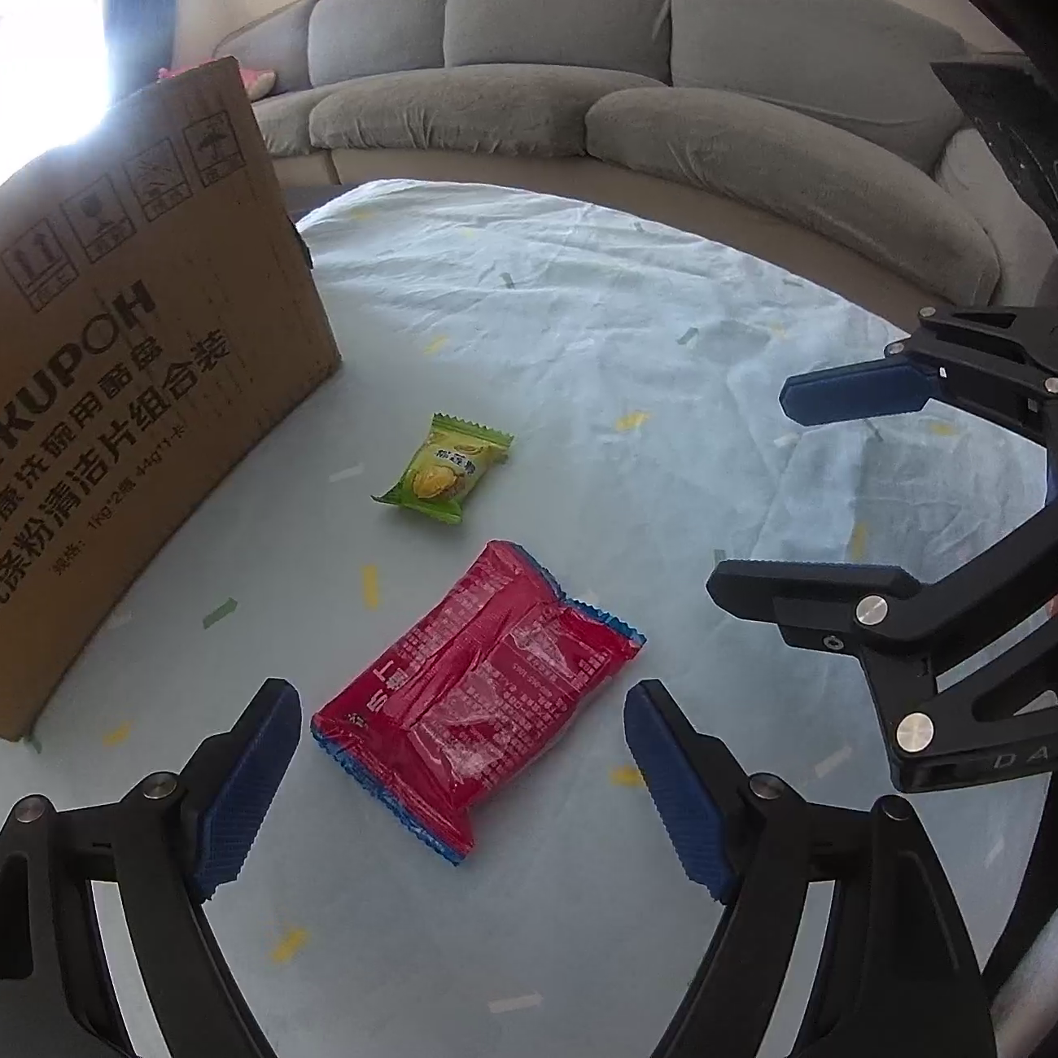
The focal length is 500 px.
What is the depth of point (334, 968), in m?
0.099
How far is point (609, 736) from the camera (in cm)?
12.3
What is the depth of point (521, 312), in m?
0.214
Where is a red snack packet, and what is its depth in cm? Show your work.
Location: (488, 677)
Edge pixels: (407, 632), (544, 748)
Apparent size = sqrt((544 - 407)^2 + (748 - 632)^2) = 180 px
Actual size: about 4.6 cm
Distance from the camera = focal length * actual size / apparent size = 500 * 4.6 / 180 = 12.8 cm
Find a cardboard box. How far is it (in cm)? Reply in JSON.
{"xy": [76, 303], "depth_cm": 9.8}
